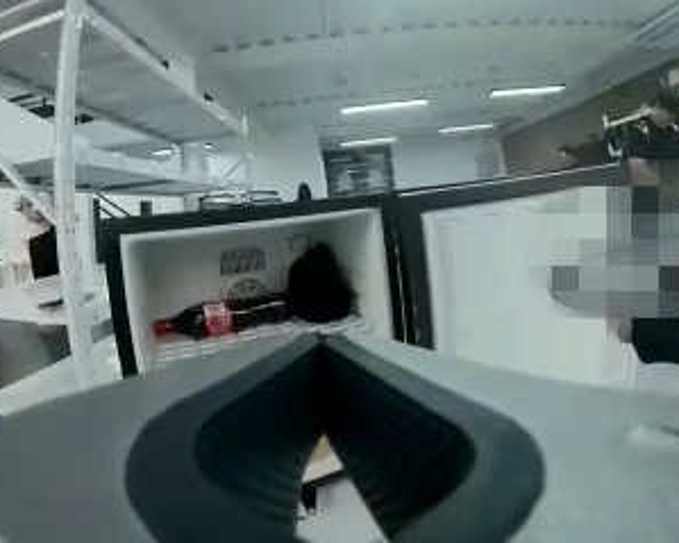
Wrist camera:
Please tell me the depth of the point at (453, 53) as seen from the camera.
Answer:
3.32 m
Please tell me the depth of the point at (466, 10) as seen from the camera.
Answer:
2.49 m
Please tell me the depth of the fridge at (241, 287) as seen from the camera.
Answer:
0.66 m
